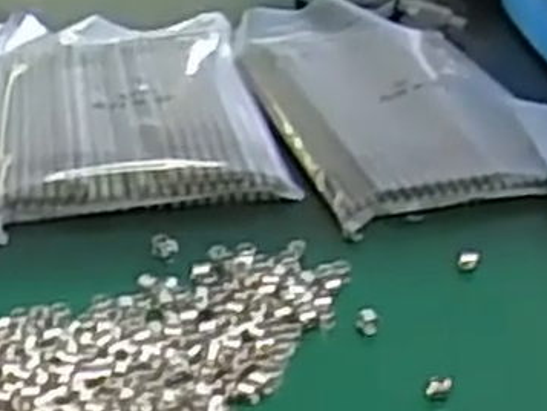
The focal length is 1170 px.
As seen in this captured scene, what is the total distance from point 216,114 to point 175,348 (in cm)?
26.9

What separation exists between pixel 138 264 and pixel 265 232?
82mm

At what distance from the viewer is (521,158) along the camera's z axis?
30.06 inches

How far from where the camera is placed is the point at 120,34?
3.172ft

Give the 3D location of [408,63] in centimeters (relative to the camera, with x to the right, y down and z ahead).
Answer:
(10.4, -10.9, 90.4)

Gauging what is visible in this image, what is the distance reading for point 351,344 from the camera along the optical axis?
60.3cm

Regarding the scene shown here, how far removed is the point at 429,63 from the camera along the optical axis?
0.911 meters

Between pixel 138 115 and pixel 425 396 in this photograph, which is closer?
pixel 425 396

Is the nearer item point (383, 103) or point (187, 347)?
point (187, 347)

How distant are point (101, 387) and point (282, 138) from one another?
0.287m

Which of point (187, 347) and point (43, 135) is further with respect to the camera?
point (43, 135)

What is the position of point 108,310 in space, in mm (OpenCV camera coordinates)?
(-87, 55, 620)

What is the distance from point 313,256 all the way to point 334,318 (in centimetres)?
6.5

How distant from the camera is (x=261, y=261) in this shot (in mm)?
664

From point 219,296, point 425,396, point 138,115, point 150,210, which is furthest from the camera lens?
point 138,115

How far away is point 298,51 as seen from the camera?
3.064 feet

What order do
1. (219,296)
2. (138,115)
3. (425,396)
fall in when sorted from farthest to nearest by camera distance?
(138,115) → (219,296) → (425,396)

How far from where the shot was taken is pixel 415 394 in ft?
1.873

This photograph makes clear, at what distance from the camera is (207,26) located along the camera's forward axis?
3.283 feet

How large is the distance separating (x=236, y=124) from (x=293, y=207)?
0.098 meters

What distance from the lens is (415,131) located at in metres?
0.803

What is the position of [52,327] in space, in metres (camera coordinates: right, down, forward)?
(-0.113, 0.063, 0.606)

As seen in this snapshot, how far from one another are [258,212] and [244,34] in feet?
0.914
